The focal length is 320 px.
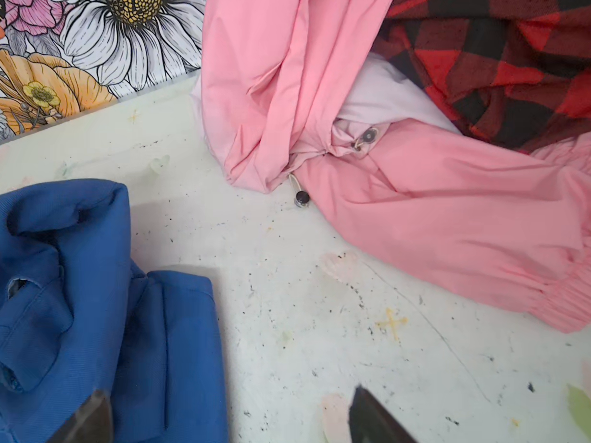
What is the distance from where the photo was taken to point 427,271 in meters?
0.30

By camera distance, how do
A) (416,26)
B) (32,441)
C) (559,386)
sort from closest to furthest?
(32,441) → (559,386) → (416,26)

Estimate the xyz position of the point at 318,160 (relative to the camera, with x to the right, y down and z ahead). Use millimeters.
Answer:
(21, -64, 377)

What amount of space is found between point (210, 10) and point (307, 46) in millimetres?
100

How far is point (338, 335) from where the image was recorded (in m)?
0.31

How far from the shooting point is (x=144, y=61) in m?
0.54

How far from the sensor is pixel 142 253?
1.262ft

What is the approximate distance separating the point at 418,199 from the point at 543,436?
0.17 metres

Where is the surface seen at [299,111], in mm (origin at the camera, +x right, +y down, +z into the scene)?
(1, -105, 339)

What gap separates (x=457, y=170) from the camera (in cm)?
33.0

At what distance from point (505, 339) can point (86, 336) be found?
332mm

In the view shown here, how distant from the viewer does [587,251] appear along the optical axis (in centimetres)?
25.2

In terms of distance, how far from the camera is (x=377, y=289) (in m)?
0.32

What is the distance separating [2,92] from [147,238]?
0.48 meters

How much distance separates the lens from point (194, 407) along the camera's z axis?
273 millimetres

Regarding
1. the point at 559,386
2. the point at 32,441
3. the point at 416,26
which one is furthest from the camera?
the point at 416,26

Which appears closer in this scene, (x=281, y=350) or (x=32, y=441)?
(x=32, y=441)

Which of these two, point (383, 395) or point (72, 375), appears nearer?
point (72, 375)

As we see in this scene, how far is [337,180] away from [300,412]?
0.21m

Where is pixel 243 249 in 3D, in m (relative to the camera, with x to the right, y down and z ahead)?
(-0.063, 0.030, 0.364)

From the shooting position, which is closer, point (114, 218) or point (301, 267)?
point (114, 218)

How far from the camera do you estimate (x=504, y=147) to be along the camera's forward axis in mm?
332

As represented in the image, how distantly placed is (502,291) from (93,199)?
355 millimetres
